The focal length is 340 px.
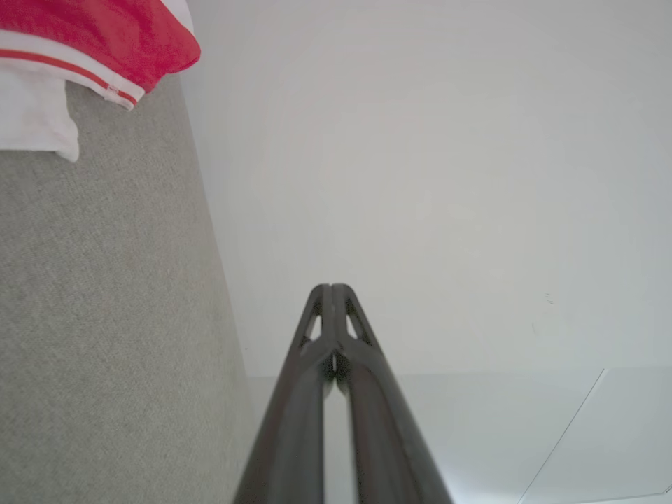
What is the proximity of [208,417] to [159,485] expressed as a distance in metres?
0.09

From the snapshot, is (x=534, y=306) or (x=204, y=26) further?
(x=534, y=306)

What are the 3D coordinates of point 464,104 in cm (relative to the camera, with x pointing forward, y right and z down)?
(47.9, 18.2, -20.9)

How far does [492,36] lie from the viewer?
43.0 cm

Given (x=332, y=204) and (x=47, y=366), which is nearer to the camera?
(x=47, y=366)

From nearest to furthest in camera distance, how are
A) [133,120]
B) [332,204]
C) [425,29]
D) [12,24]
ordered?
[12,24] < [133,120] < [425,29] < [332,204]

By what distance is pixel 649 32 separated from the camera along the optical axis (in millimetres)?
408

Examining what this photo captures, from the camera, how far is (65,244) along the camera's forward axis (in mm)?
174

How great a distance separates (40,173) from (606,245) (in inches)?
28.57

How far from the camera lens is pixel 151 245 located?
0.25 meters

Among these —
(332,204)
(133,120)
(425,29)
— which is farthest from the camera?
(332,204)

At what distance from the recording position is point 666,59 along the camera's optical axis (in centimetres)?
42.4

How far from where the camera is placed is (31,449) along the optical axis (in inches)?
6.14

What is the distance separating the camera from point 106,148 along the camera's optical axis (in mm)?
206

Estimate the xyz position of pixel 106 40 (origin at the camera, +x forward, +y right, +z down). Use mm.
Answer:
(170, -120, -110)

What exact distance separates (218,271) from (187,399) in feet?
0.46

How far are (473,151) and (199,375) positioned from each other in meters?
0.47

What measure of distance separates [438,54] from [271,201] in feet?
1.07

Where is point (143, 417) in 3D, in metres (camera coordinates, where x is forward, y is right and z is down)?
(0.240, -0.136, 0.117)

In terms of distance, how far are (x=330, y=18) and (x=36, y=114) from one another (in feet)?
1.25

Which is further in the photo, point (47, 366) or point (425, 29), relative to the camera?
point (425, 29)

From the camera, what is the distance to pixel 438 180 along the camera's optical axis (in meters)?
0.54

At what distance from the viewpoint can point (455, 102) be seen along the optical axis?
47.9cm
